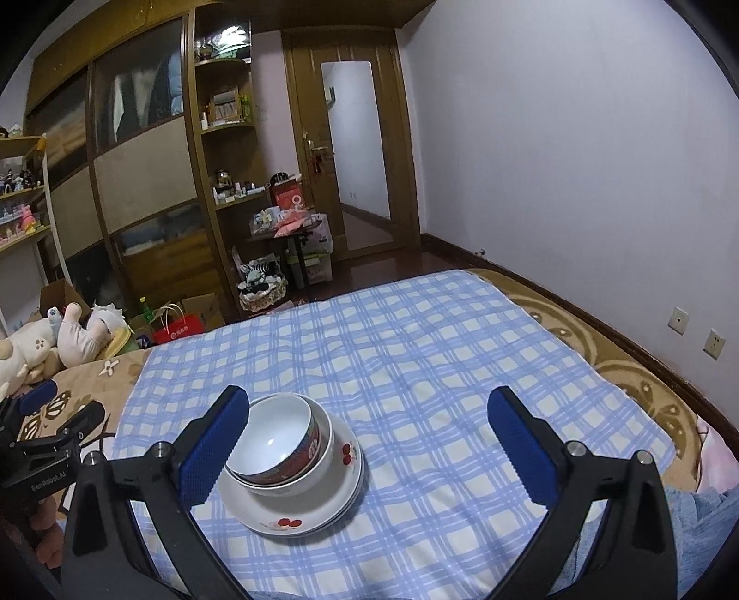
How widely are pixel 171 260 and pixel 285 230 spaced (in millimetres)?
776

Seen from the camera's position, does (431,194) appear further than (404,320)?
Yes

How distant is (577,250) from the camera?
104.9 cm

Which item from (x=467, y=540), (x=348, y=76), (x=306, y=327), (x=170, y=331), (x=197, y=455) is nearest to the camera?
(x=197, y=455)

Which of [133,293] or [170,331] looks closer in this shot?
[170,331]

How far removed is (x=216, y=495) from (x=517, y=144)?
173.0cm

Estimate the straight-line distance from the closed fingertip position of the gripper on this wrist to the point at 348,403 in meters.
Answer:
0.296

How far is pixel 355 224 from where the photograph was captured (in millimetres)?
2304

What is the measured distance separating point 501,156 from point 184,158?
173.7 cm

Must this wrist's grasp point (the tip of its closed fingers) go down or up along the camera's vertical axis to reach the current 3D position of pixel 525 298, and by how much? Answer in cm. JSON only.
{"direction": "up", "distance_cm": 5.3}

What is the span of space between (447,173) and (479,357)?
5.960ft

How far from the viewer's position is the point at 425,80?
163.9 cm

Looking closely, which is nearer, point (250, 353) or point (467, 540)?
point (467, 540)

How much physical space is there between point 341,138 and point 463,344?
205.7cm

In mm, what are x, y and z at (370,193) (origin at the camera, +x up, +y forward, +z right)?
(929, 2220, 10)

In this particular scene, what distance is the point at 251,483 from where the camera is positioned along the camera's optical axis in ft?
0.746

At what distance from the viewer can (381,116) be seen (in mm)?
1906

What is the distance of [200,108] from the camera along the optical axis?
1.076 meters

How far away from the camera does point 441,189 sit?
2014mm

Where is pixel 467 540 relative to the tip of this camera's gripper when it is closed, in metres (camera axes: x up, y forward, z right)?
(-0.202, 0.074, 0.099)

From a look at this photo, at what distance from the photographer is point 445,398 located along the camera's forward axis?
1.235ft

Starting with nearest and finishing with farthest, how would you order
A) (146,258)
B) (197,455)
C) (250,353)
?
1. (197,455)
2. (250,353)
3. (146,258)

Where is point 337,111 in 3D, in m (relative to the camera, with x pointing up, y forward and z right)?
(1.521, 1.841, -0.247)

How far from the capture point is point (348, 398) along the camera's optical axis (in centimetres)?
41.5

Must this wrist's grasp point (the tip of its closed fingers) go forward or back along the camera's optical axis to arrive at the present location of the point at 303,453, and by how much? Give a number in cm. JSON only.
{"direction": "forward", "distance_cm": 11.0}

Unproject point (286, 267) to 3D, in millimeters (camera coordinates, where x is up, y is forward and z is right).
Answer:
(256, 1809, -541)

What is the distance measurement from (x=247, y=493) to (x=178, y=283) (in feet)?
5.181
